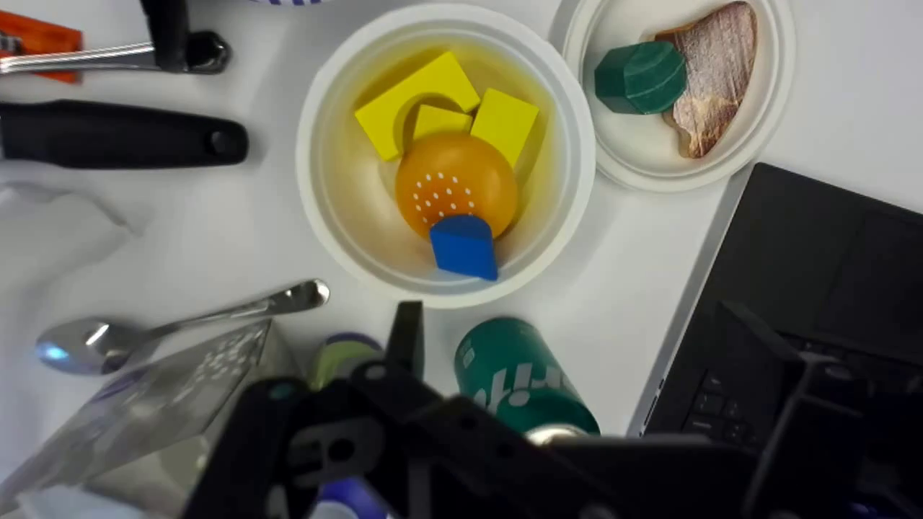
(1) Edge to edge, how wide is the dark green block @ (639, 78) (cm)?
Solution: 5.1 cm
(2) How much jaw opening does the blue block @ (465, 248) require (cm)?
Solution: 3.4 cm
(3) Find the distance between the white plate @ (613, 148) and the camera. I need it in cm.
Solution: 33.8 cm
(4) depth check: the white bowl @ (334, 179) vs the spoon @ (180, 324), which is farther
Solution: the spoon
